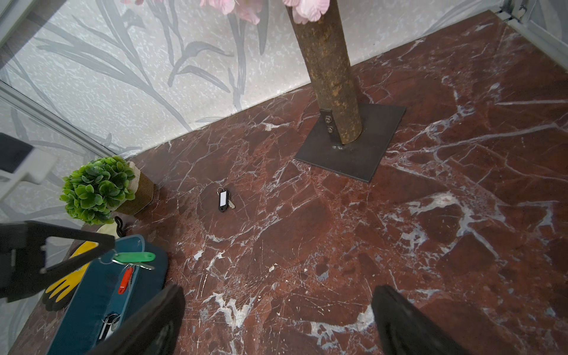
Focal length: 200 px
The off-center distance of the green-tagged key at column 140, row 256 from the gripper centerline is 22.6 centimeters left.
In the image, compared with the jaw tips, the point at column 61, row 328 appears lower.
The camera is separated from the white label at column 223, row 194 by 41.5 centimeters.
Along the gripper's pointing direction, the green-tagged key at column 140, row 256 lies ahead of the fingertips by 17.5 centimeters.
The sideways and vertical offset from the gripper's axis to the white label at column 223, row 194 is 11.5 centimeters left and 12.4 centimeters down.
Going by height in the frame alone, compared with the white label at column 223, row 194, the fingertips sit lower.
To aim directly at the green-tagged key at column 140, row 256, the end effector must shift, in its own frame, down.
